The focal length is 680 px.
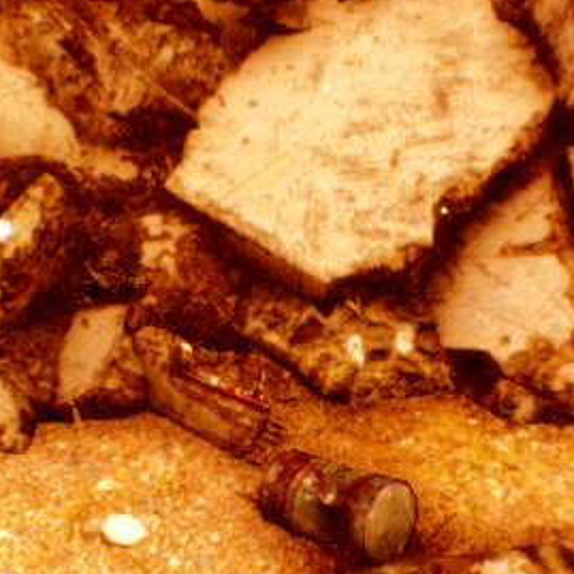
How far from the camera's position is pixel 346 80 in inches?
259

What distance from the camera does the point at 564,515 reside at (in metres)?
4.22

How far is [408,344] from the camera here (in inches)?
204

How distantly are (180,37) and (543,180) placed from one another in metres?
3.61

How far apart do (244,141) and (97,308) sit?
1957mm

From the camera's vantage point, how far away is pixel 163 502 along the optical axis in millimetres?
4655

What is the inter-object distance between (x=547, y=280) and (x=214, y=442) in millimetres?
2828

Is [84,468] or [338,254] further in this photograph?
[338,254]

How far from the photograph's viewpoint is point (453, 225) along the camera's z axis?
19.0 feet

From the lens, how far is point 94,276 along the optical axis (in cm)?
573

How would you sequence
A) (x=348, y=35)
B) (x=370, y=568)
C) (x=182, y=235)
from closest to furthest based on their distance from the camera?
1. (x=370, y=568)
2. (x=182, y=235)
3. (x=348, y=35)

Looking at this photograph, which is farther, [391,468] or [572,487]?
[391,468]

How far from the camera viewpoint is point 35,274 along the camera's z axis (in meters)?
5.36

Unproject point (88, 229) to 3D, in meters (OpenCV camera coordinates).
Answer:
(-1.71, -0.45, 6.27)

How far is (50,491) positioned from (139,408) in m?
0.93

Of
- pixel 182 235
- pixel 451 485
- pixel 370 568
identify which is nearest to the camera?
pixel 370 568

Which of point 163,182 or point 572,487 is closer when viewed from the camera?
point 572,487

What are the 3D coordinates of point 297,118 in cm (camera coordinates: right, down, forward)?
(12, -143, 634)

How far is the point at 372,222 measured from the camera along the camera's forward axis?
543 cm

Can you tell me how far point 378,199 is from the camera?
558 centimetres

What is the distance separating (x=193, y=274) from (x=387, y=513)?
272 centimetres

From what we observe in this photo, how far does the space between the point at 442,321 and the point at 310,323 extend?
1060 mm

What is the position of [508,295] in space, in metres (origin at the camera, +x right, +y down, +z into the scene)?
(1.74, 0.09, 5.26)
